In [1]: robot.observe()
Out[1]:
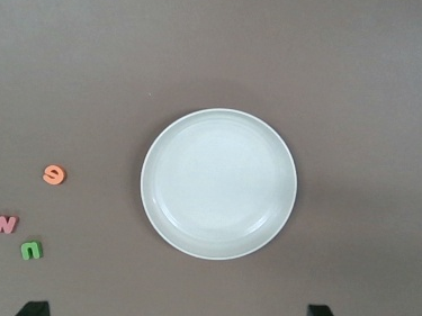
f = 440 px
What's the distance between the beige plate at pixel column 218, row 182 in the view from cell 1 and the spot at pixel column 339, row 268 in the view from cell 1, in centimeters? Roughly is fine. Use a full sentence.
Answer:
The actual distance between the beige plate at pixel column 218, row 182 in the view from cell 1 and the spot at pixel column 339, row 268 in the view from cell 1 is close to 21 cm.
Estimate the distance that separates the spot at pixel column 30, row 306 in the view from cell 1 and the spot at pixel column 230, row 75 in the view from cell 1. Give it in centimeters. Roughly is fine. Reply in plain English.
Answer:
Straight-line distance, the spot at pixel column 30, row 306 in the view from cell 1 to the spot at pixel column 230, row 75 in the view from cell 1: 44 cm.
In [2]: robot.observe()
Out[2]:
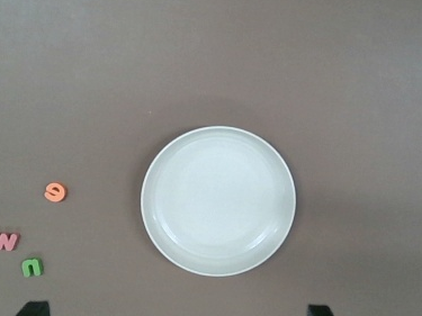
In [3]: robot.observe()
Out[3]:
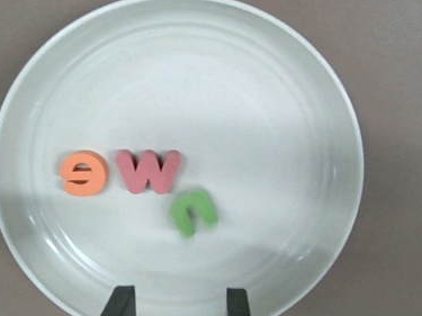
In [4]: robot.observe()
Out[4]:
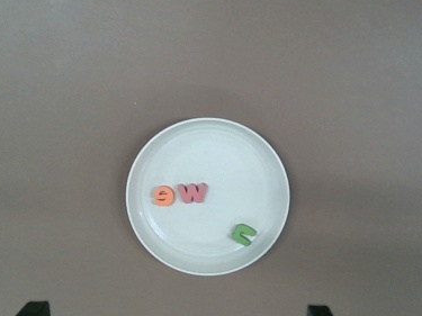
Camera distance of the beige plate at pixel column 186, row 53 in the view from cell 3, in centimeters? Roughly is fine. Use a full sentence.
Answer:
Looking through the camera, the beige plate at pixel column 186, row 53 in the view from cell 3 is about 23 cm away.
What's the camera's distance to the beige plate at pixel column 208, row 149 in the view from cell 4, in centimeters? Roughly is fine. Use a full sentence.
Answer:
The beige plate at pixel column 208, row 149 in the view from cell 4 sits 54 cm from the camera.
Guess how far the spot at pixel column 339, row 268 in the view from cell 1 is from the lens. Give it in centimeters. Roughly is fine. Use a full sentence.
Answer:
The estimated depth of the spot at pixel column 339, row 268 in the view from cell 1 from the camera is 60 cm.
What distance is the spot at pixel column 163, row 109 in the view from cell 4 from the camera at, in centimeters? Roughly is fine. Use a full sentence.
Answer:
The distance between the lens and the spot at pixel column 163, row 109 in the view from cell 4 is 53 cm.
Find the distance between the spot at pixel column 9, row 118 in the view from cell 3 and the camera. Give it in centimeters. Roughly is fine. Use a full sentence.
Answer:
The camera is separated from the spot at pixel column 9, row 118 in the view from cell 3 by 22 cm.
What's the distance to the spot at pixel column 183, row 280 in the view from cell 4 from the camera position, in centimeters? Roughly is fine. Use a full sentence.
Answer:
The z-distance from the camera to the spot at pixel column 183, row 280 in the view from cell 4 is 57 cm.
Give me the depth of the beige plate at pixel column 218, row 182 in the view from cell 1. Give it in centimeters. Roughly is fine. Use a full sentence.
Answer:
Measured from the camera, the beige plate at pixel column 218, row 182 in the view from cell 1 is 57 cm away.
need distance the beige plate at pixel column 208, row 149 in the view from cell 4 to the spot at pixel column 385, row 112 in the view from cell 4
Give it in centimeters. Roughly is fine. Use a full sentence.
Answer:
The spot at pixel column 385, row 112 in the view from cell 4 lies at a distance from the beige plate at pixel column 208, row 149 in the view from cell 4 of about 22 cm.
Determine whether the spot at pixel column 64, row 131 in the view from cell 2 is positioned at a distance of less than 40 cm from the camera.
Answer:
No
